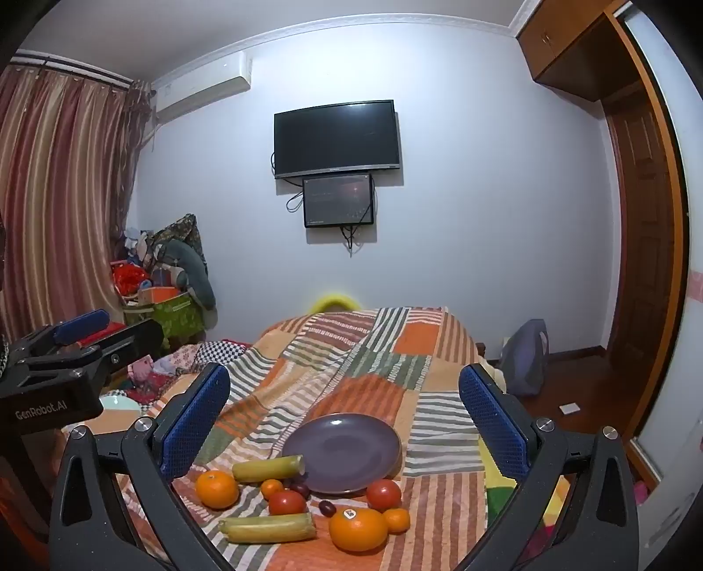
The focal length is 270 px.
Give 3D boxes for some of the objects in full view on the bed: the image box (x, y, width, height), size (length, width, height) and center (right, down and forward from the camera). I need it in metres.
1. orange fruit: [195, 470, 44, 40], [0.063, 0.043, 0.044], [-0.182, 0.289, 0.259] m

